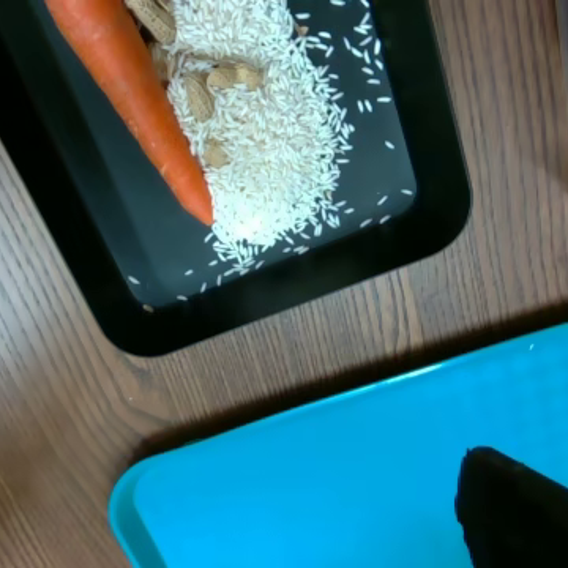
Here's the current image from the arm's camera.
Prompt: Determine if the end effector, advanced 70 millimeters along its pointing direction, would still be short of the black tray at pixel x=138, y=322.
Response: yes

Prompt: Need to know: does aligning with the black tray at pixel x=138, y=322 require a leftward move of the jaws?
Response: yes

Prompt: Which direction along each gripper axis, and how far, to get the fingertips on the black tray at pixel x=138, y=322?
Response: left 43 millimeters, down 71 millimeters, forward 175 millimeters

